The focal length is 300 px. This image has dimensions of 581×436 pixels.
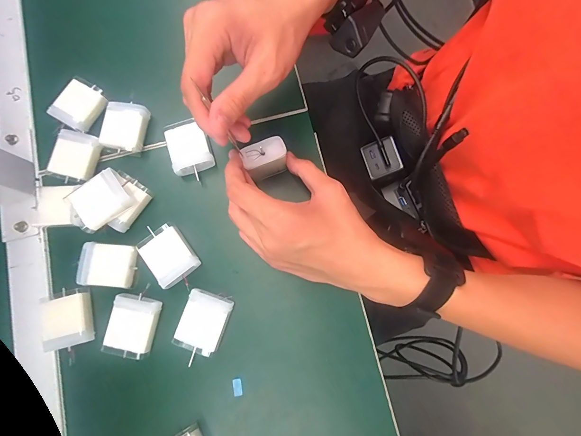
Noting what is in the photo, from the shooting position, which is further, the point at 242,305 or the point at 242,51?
the point at 242,305

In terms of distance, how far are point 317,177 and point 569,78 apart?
18.3 centimetres

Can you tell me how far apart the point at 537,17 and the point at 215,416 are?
0.402m

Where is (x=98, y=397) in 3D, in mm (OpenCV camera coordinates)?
(-181, 169, 283)

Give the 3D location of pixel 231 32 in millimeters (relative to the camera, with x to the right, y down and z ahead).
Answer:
(-41, -128, 208)

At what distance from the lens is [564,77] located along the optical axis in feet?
0.642

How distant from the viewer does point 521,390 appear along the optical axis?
1103mm

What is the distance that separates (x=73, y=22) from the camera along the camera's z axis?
391mm

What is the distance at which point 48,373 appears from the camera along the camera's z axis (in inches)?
10.96

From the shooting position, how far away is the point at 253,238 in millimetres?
265

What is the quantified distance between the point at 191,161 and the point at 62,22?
0.919 feet

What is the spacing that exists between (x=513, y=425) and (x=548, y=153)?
1.240m

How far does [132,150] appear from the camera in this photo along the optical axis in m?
0.320

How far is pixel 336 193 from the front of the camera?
0.263 metres

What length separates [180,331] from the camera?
27.5cm

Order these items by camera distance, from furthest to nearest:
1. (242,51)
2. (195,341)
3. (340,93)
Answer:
(340,93) → (195,341) → (242,51)

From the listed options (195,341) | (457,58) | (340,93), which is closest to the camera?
(195,341)

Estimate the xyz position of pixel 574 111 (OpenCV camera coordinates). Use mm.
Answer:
(186, -70, 197)

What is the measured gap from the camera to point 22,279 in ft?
0.993

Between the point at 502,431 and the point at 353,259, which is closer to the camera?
the point at 353,259

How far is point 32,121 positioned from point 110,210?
0.162 metres

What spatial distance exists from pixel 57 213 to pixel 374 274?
0.312 m

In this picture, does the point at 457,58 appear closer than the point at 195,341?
No
